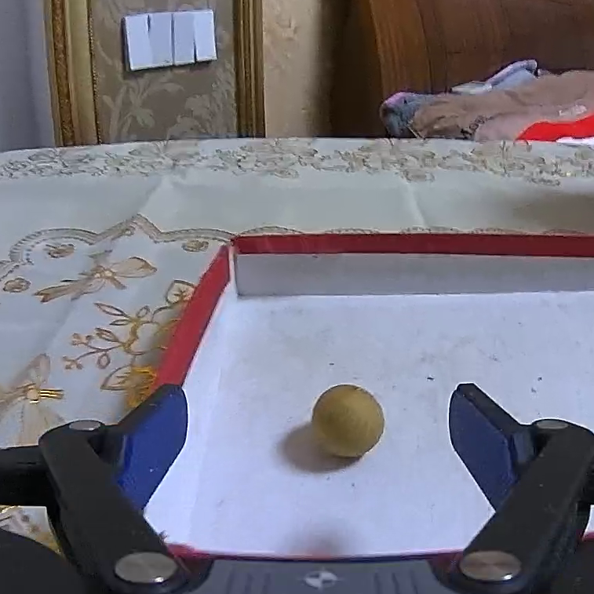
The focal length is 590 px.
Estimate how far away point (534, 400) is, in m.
0.239
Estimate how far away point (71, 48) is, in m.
0.798
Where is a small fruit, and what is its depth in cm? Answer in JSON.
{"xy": [347, 420], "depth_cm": 20.4}
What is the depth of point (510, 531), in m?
0.067
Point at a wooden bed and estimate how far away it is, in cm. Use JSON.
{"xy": [482, 46], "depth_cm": 149.3}
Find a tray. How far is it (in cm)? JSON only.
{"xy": [482, 246], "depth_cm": 31.5}
